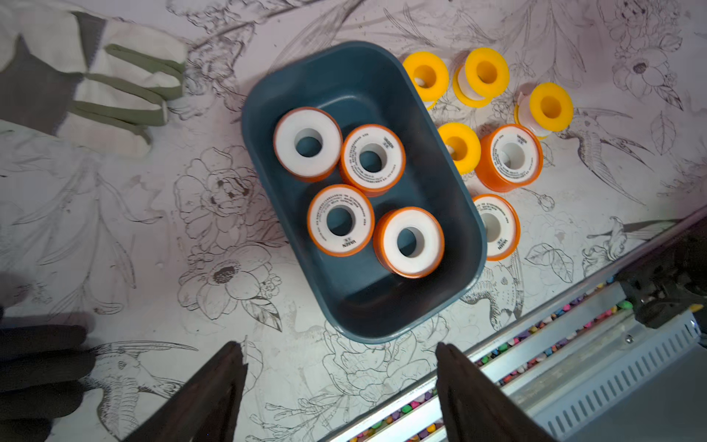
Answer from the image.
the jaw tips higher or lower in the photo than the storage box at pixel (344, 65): lower
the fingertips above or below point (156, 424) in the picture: above
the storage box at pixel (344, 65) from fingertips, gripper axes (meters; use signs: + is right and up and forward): [0.00, 0.10, 0.23]
